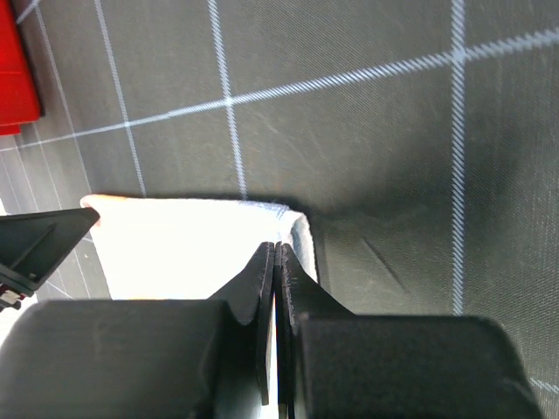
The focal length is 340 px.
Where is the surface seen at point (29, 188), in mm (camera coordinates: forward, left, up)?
(463, 344, 28)

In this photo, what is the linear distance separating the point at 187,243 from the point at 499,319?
0.176 metres

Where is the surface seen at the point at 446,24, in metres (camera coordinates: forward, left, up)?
(0.101, -0.050, 0.055)

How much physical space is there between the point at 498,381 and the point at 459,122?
0.312ft

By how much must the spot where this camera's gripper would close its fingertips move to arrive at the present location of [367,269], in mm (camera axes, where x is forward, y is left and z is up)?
(-4, -40, -8)

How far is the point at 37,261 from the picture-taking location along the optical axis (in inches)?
10.47

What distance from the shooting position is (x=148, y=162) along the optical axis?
0.237 metres

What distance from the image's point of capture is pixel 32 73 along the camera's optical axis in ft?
1.077

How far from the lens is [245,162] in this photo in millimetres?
174

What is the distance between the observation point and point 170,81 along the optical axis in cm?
19.5

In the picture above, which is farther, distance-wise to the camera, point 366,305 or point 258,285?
point 366,305

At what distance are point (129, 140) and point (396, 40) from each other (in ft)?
0.652

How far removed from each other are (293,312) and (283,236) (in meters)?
0.082

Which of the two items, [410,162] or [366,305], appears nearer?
[410,162]

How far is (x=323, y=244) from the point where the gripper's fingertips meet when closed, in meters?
0.024

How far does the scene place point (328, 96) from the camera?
0.133m

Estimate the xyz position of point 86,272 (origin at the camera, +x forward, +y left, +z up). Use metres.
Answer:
(0.404, 0.231, -0.076)

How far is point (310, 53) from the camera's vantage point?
0.436 feet

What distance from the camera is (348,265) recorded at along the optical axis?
0.152 m

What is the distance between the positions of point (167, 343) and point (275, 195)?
138 mm

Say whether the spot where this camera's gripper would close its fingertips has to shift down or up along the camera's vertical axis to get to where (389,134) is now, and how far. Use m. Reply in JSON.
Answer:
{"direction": "up", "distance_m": 0.045}

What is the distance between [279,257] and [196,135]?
0.105 meters

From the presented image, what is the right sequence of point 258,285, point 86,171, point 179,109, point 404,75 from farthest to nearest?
1. point 86,171
2. point 179,109
3. point 404,75
4. point 258,285

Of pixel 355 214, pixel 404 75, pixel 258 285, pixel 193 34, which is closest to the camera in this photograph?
pixel 258 285

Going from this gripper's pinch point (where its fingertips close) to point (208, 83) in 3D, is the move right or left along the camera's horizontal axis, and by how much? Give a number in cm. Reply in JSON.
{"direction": "left", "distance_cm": 3.4}

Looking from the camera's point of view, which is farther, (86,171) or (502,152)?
(86,171)

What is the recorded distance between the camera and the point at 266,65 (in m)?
0.148
